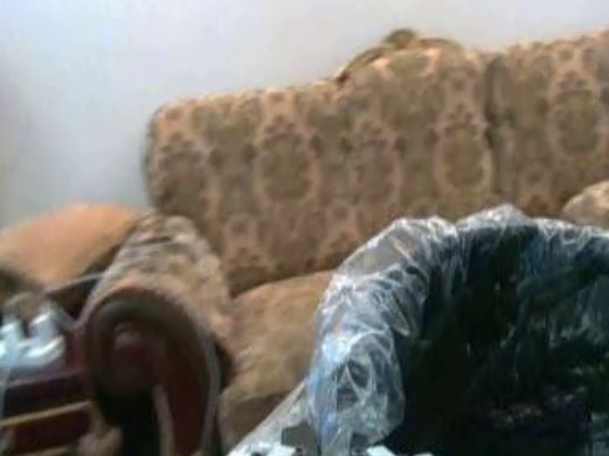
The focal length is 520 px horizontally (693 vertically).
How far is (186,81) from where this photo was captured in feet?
6.831

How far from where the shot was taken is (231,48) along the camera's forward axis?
2091 millimetres

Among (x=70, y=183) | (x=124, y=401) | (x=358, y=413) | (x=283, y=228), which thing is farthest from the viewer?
(x=70, y=183)

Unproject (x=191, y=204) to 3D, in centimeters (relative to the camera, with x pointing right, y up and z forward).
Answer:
(-40.0, 6.4, 182.7)

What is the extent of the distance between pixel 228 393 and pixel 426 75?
45.99 inches

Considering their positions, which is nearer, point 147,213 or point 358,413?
point 358,413

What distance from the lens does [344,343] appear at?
0.613 ft

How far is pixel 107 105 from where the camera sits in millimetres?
2051

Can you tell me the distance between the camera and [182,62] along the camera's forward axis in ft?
6.793

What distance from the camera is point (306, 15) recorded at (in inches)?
83.28

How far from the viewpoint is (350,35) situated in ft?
7.070

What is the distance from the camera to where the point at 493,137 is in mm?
1978

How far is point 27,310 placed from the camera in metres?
1.428

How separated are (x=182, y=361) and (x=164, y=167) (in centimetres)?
67.9

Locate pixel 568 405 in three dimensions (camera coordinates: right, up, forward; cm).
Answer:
(13.7, -7.0, 26.6)

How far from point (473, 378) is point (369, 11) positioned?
2.026m

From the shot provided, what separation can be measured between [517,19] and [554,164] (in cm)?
56.4

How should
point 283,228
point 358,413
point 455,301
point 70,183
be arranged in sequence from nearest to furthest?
point 358,413, point 455,301, point 283,228, point 70,183

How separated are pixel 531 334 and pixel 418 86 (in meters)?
1.755

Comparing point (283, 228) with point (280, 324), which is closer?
point (280, 324)

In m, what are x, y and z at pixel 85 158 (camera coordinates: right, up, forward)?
(-0.881, 0.210, 2.067)

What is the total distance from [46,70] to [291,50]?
0.955 metres

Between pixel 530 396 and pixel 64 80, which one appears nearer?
pixel 530 396
